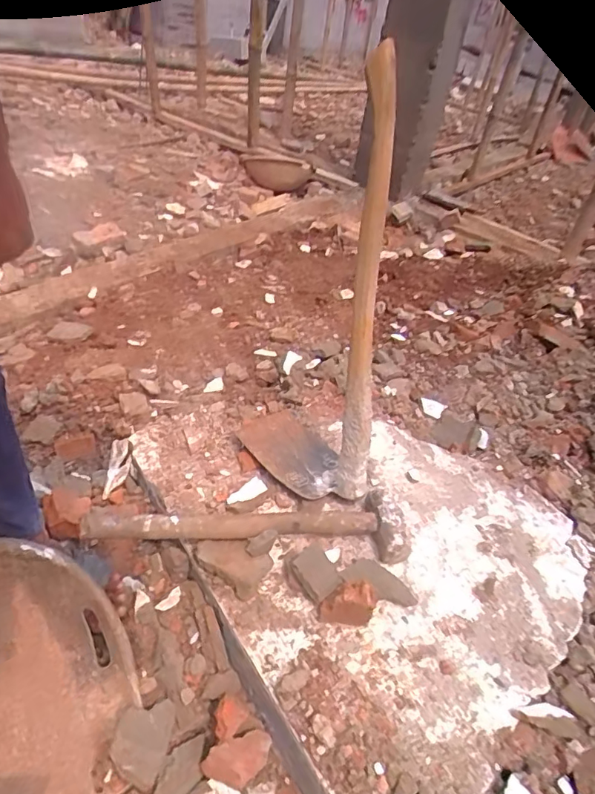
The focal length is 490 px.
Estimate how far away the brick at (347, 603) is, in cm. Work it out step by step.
Edges: (319, 606), (375, 606)
True size ≈ 8.4 cm
Size in pixels = 375 - 319 = 56 px
Distance from the camera = focal length · true size / size in pixels = 490 · 8.4 / 56 = 73.5 cm
